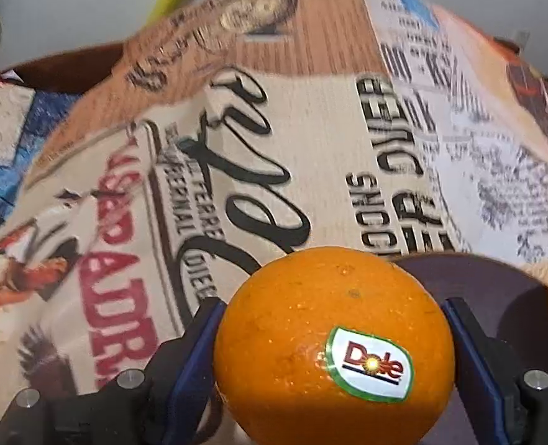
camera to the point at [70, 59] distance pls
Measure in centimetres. 62.9 centimetres
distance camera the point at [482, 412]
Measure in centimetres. 6.9 centimetres
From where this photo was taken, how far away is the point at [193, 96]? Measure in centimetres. 34.8 centimetres
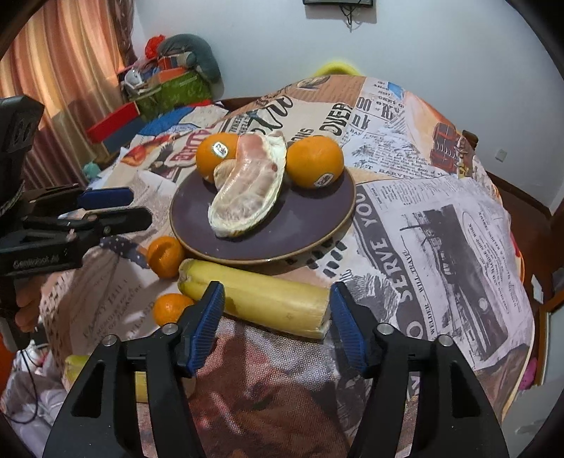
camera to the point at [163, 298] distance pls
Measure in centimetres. 13.3 centimetres
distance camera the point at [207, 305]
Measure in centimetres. 9.0 centimetres
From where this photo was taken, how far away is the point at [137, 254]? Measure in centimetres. 19.5 centimetres
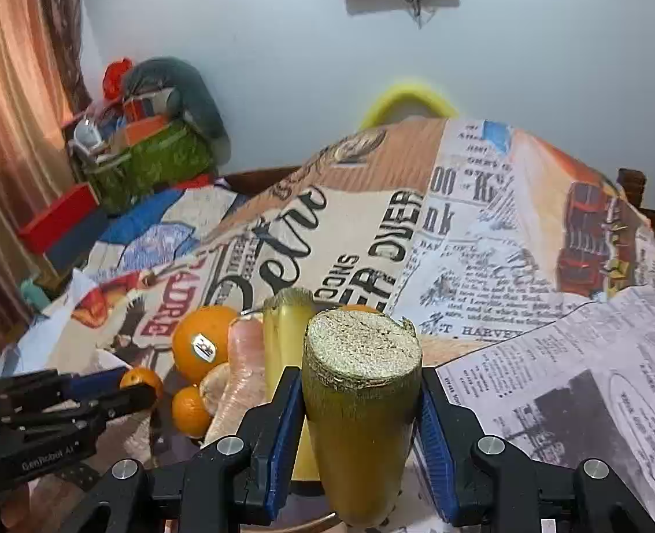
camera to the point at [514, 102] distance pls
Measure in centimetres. 110.8 centimetres
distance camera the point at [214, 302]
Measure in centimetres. 36.1 centimetres
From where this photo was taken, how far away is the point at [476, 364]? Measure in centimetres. 22.4 centimetres
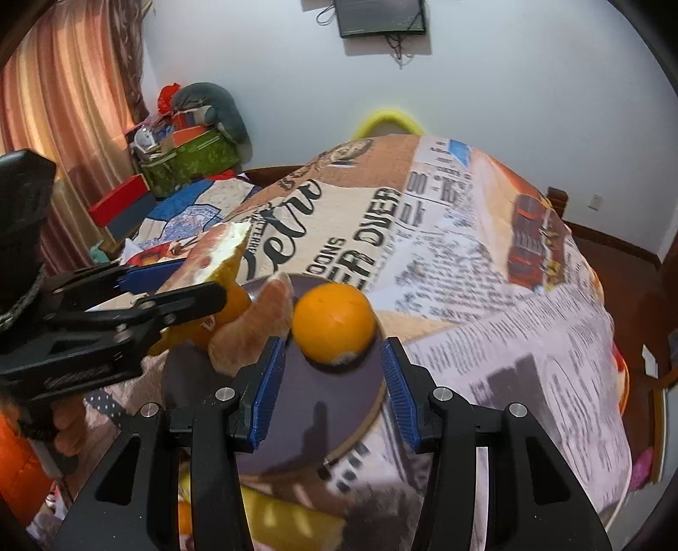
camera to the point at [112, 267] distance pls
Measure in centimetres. 14.5 centimetres
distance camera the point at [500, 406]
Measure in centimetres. 15.1 centimetres
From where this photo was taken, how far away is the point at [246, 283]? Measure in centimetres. 26.6 centimetres
